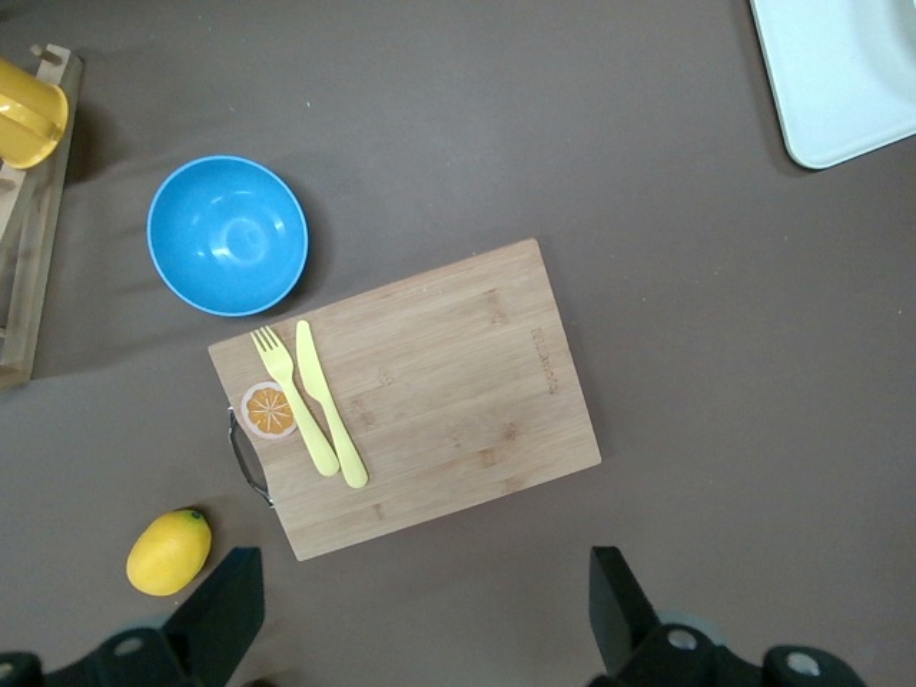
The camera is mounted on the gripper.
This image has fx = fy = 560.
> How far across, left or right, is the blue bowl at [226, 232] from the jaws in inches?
8 to the left
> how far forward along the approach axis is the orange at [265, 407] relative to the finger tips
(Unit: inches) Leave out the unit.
14
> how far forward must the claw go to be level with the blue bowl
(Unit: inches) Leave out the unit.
14
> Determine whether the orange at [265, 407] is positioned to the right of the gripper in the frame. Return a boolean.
False
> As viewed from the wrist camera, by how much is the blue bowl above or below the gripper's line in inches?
5 up
